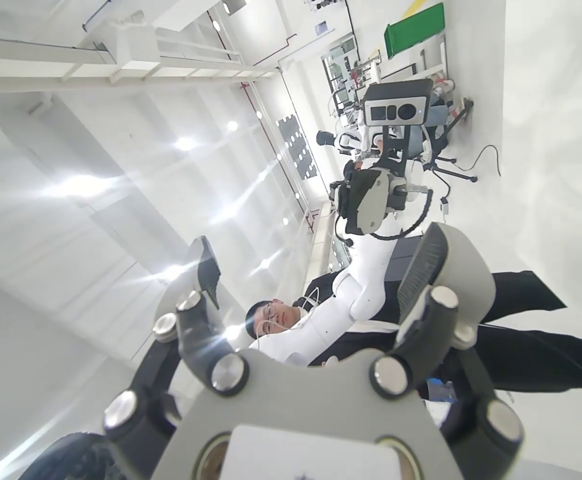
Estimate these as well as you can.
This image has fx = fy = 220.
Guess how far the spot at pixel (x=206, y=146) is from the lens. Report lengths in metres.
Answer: That's 5.429 metres.
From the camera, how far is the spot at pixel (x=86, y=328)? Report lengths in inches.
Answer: Estimated at 162.6 inches.
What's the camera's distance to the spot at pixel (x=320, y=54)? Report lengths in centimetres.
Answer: I'd estimate 531.7 centimetres.
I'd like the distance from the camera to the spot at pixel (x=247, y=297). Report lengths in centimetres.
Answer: Roughly 581.0 centimetres.
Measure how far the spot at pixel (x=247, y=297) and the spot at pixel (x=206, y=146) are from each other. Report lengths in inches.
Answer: approx 157.6 inches
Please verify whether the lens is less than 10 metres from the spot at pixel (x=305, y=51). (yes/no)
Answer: Yes.
